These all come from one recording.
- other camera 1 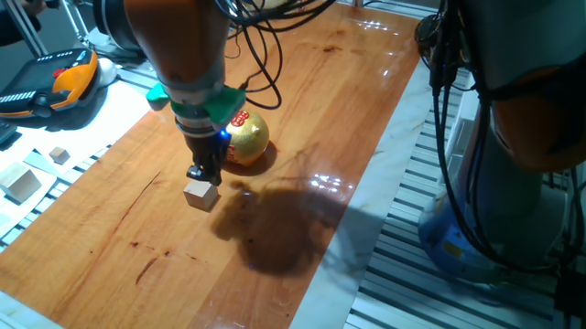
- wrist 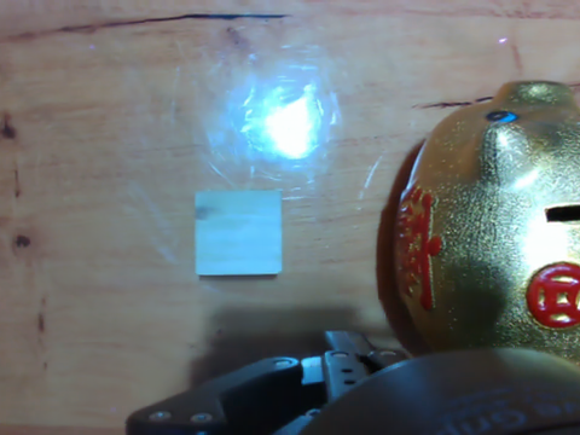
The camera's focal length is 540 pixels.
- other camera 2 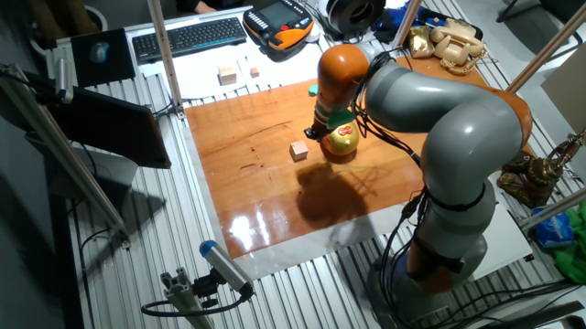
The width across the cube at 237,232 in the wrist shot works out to 0.050 m.
